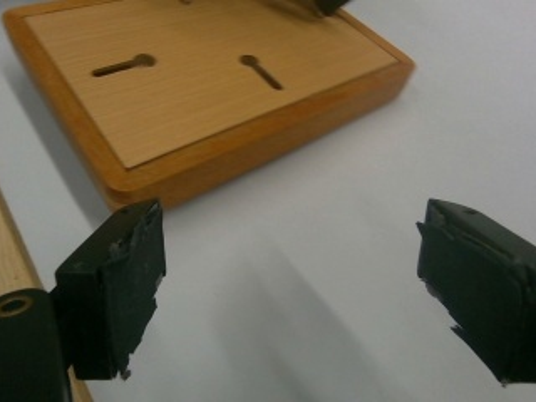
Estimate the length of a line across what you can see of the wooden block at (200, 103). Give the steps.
Physical size ≈ 15.6 cm
Opposite edges: (52, 103), (381, 103)
Apparent size = 381 − 52 = 329 px
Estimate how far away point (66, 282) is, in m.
0.06
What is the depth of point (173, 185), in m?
0.14
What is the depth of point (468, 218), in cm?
8.0
